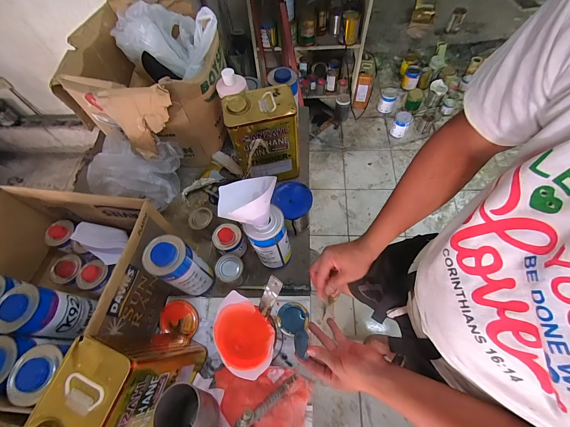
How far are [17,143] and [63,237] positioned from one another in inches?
68.79

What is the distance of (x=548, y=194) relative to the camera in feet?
0.74

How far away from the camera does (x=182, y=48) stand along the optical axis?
2.449 ft

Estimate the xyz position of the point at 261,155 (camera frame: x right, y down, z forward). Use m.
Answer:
(-0.060, -0.150, 0.695)

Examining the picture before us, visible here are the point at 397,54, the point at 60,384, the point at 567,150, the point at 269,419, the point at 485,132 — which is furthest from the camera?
the point at 397,54

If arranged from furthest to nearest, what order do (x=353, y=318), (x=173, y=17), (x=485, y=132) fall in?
(x=353, y=318) → (x=173, y=17) → (x=485, y=132)

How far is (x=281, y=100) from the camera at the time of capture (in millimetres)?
622

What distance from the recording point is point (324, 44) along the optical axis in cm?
157.0

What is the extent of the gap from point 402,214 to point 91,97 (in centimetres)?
75.6

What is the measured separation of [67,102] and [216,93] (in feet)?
1.26

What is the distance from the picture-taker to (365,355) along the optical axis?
1.495 ft

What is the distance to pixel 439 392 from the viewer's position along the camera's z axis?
373 mm

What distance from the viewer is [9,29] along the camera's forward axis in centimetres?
126.9

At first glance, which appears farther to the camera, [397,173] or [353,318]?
[397,173]

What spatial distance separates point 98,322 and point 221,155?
0.55 meters

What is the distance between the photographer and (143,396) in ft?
1.31

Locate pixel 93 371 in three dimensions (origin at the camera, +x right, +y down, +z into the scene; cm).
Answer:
(-26.4, 21.9, 36.9)

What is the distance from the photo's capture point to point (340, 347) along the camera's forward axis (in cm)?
48.2

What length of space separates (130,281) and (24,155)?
207.8 centimetres

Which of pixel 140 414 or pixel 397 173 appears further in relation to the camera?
pixel 397 173

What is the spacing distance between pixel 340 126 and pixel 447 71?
0.88m

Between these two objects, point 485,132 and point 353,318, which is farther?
point 353,318

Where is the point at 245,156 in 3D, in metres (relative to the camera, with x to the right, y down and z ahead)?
(-0.101, -0.147, 0.682)
